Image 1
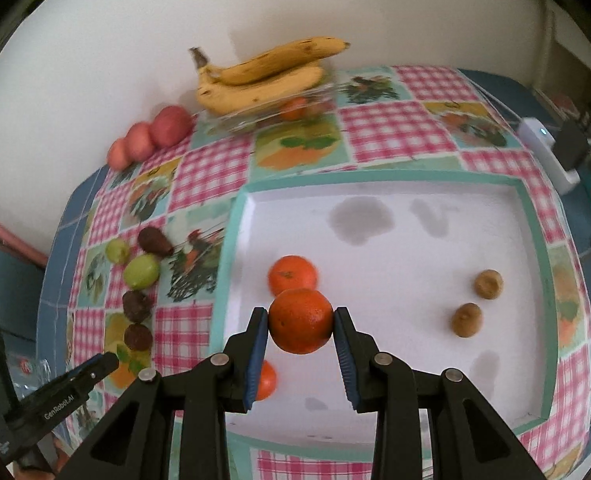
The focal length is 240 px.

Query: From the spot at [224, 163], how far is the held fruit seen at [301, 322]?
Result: 26.2 cm.
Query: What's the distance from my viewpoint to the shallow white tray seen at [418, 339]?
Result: 15.9 cm.
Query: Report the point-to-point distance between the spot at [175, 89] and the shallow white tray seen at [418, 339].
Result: 54.5 cm.
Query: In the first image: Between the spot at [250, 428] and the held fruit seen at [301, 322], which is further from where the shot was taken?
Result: The spot at [250, 428].
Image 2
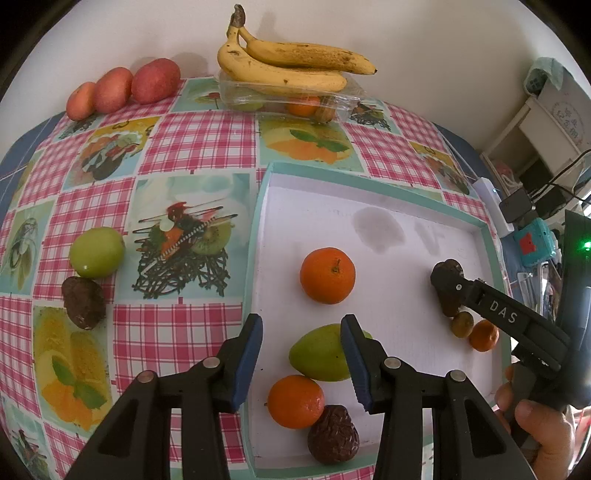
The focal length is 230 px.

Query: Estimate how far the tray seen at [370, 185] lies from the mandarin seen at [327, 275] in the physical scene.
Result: 10.8 cm.
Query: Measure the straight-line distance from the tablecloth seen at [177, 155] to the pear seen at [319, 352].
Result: 22.1 cm.
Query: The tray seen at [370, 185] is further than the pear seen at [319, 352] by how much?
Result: 7.5 cm.
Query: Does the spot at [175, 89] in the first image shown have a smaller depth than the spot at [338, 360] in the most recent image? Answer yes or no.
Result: No.
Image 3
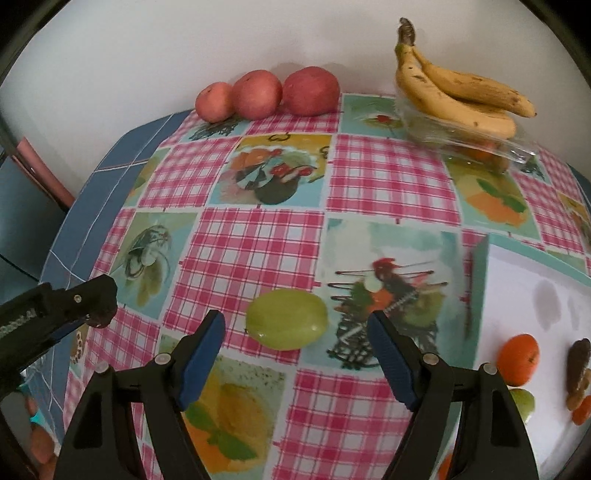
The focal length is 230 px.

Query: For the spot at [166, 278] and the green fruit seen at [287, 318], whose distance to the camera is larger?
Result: The spot at [166, 278].
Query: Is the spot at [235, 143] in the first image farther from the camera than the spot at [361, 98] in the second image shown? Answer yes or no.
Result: Yes.
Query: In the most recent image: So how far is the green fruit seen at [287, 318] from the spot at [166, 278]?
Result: 13.6 cm.
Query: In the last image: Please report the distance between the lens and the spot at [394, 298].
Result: 15.0 cm.
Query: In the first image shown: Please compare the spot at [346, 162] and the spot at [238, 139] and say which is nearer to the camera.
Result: The spot at [346, 162].
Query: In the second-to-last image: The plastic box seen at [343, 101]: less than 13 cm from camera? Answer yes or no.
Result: No.
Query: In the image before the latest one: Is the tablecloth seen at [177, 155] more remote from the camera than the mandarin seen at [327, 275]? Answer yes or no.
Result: Yes.
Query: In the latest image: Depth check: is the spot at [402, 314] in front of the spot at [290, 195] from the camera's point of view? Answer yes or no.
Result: Yes.
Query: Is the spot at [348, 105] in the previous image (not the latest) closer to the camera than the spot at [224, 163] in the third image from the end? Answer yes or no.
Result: Yes.
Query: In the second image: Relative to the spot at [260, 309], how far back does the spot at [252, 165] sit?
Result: 4.6 cm.
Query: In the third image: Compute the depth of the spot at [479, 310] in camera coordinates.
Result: 10.6 cm.
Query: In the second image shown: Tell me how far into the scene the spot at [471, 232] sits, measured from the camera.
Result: 25.2 cm.
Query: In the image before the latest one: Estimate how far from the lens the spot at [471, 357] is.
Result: 18.2 cm.
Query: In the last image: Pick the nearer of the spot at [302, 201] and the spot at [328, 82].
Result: The spot at [302, 201].
